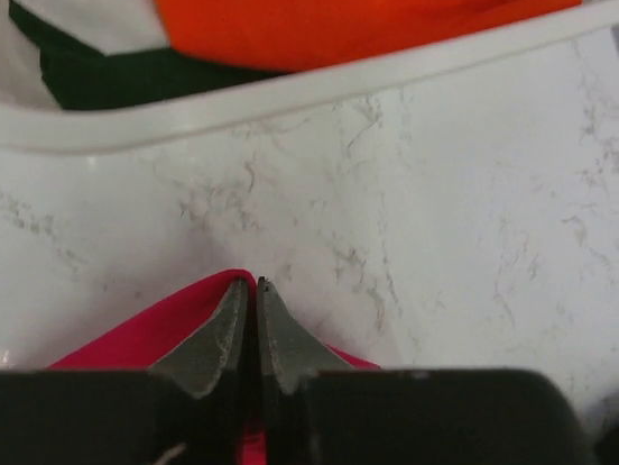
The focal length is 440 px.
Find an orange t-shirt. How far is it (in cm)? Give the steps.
Location: (268, 15)
Opposite edges: (160, 15), (534, 15)
Apparent size = 534 - 160 = 374 px
Real size ≈ 13.9 cm
Depth = focal length × real size / apparent size = 440 × 13.9 / 374 = 16.4 cm
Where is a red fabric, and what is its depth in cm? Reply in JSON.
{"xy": [149, 335], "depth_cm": 18.6}
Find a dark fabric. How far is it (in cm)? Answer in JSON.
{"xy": [86, 80], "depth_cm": 16.9}
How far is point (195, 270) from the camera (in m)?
0.20
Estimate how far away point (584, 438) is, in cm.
3.2
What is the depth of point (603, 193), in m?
0.26
